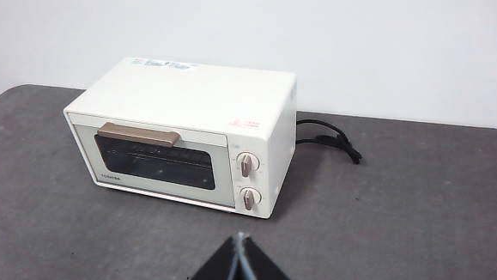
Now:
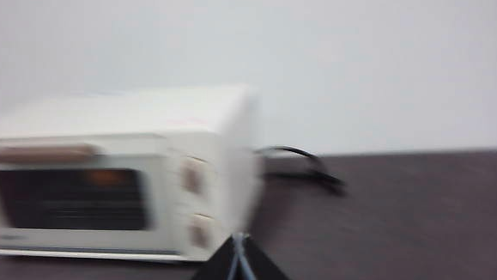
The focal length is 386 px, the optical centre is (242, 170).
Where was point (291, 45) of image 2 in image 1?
[339, 18]
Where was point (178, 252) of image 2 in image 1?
[233, 207]
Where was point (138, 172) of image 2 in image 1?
[208, 155]
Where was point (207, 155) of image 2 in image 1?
[259, 152]
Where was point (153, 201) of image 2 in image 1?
[217, 173]
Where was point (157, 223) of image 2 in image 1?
[219, 188]
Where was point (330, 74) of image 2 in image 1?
[370, 48]
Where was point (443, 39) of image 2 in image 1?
[480, 29]
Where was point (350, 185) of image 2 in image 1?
[368, 153]
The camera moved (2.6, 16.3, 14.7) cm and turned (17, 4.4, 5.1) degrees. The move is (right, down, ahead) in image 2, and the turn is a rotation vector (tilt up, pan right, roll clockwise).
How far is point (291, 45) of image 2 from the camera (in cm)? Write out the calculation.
Same point in image 1: (339, 18)
Lens distortion: small
With the camera's turn undone = (339, 18) rotated by (-17, -4.4, -5.1) degrees = (295, 135)
Shift in y = 135 - 45 = 90 px
Pixels from centre = 135 - 170 = -35 px
Depth = (focal length × move down - pixels from centre × move ahead) / shift = (386 × 16.3 - (-35) × 14.7) / 90 = (6291.8 - (-514.5)) / 90 = 6806.3 / 90 = 75.6 cm
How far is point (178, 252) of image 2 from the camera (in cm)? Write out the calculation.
Same point in image 1: (233, 207)
Lens distortion: small
With the camera's turn undone = (233, 207) rotated by (-17, -4.4, -5.1) degrees = (210, 332)
Shift in y = 332 - 252 = 80 px
Pixels from centre = 332 - 170 = 162 px
Depth = (focal length × move down - pixels from centre × move ahead) / shift = (386 × 16.3 - 162 × 14.7) / 80 = (6291.8 - 2381.4) / 80 = 3910.4 / 80 = 48.9 cm
